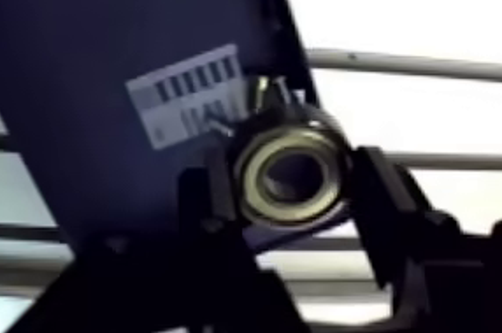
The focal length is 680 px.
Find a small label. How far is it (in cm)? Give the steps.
Position in the image: (185, 95)
Opposite edges: (140, 116), (241, 80)
Apparent span = √((241 − 140)² + (116 − 80)²) = 107 px
Real span ≈ 4.7 cm
Distance = focal length × real span / apparent span = 680 × 4.7 / 107 = 29.9 cm
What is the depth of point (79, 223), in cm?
31.3
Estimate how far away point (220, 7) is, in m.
0.28
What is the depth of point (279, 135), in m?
0.17
